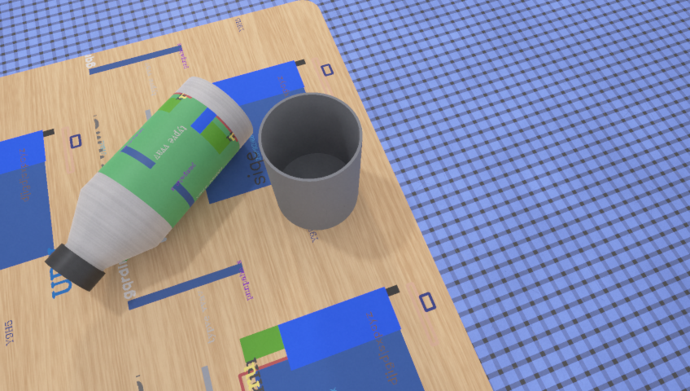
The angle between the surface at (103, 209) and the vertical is 61°.
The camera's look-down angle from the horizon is 65°.
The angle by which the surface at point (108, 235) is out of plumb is 45°.
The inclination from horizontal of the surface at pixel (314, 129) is 90°.
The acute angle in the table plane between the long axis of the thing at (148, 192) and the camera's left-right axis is 57°.
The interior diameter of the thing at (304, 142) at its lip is 5.5 centimetres.
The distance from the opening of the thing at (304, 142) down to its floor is 6.7 centimetres.
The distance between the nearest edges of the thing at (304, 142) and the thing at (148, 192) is 2.7 centimetres.
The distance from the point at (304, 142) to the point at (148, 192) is 10.4 centimetres.
